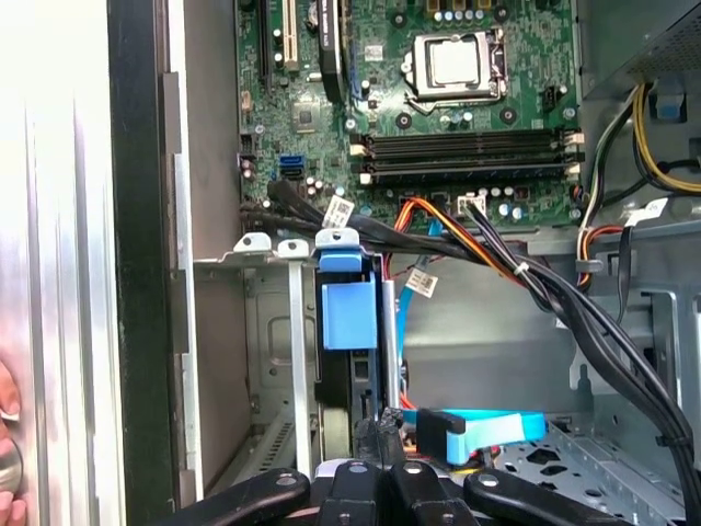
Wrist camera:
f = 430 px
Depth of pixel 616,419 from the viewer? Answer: 0.287 m
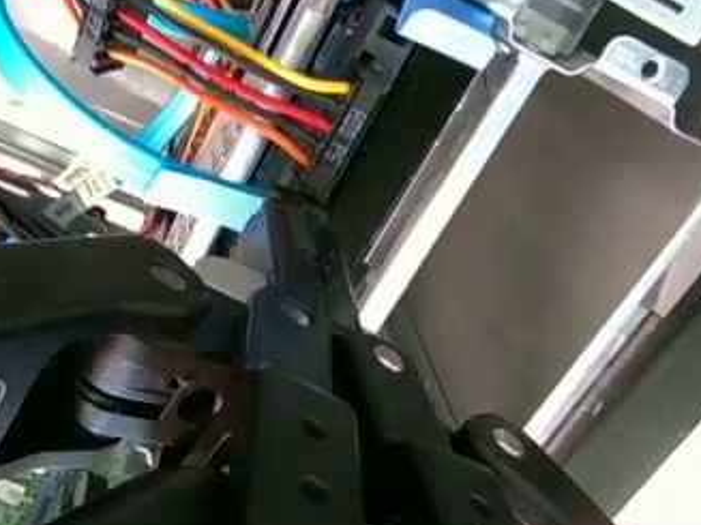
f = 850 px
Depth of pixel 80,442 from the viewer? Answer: 0.106 m
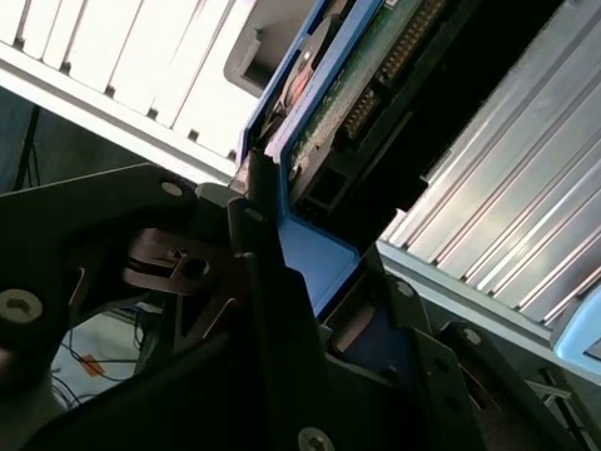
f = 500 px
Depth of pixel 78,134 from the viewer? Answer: 1.245 m
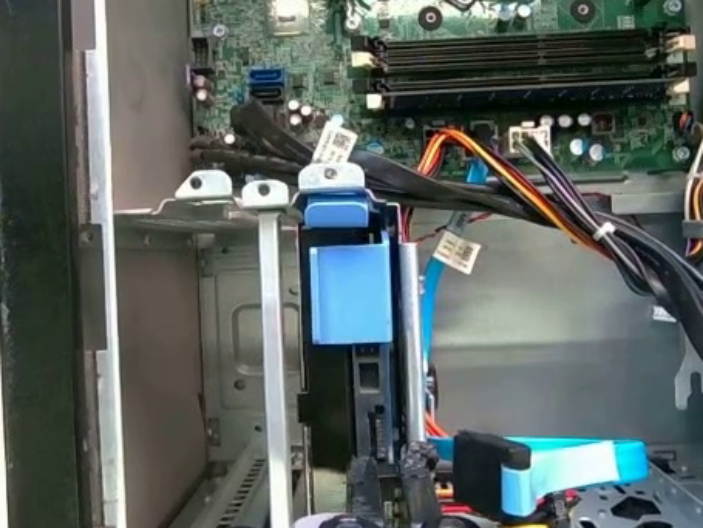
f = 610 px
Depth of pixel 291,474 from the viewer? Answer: 0.171 m
